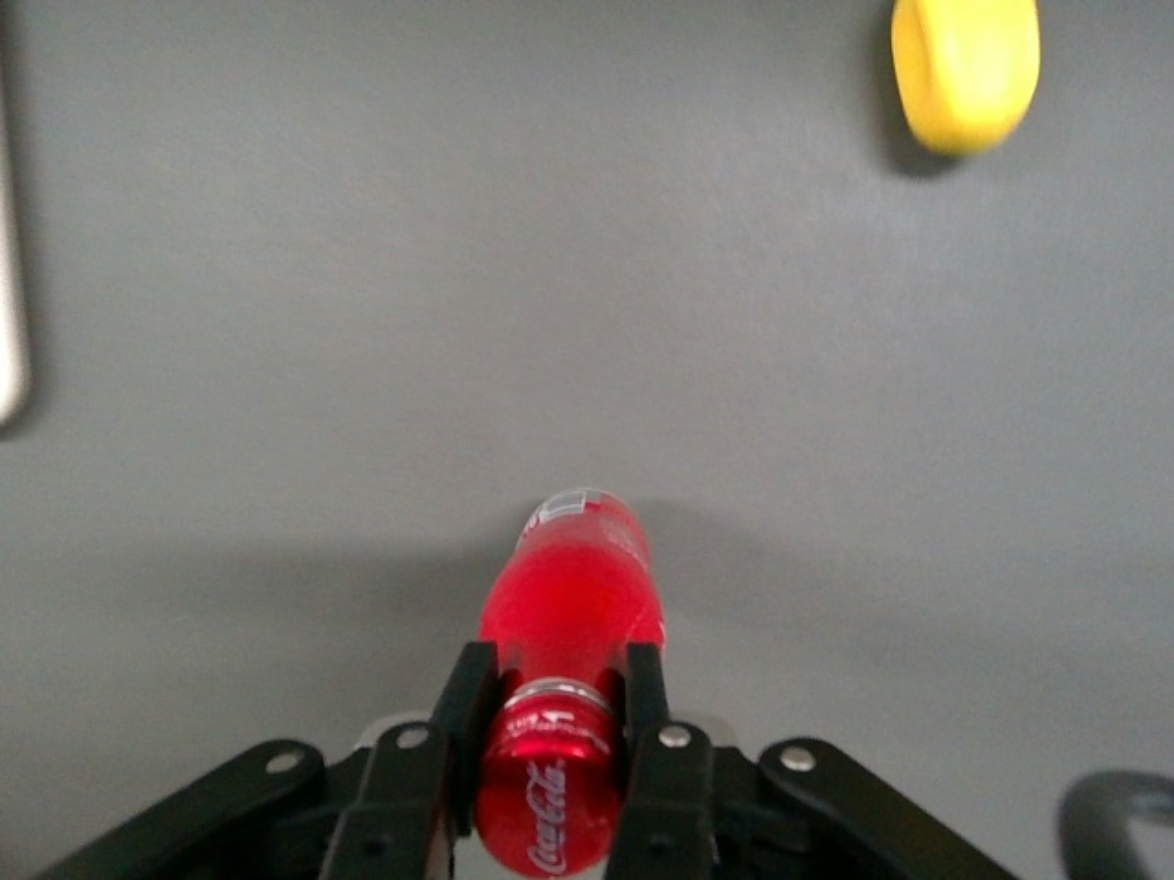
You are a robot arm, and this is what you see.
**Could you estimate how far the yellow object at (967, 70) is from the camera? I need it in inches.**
Around 11.1 inches.

